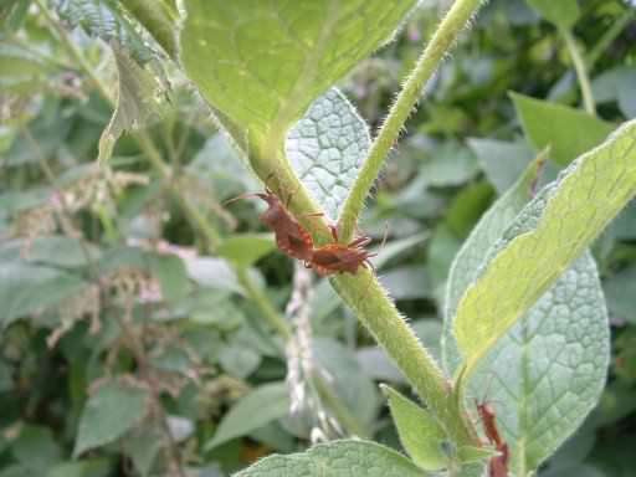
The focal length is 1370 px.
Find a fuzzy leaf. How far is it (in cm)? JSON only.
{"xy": [328, 149], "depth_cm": 23.7}
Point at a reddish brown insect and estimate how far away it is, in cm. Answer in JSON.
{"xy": [283, 226], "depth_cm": 20.0}
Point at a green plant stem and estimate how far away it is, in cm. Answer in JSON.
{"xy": [404, 349], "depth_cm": 21.4}
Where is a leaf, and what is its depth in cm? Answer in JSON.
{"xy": [548, 367], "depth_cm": 26.1}
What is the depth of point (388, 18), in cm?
18.2
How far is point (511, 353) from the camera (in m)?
0.265
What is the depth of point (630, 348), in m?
0.355
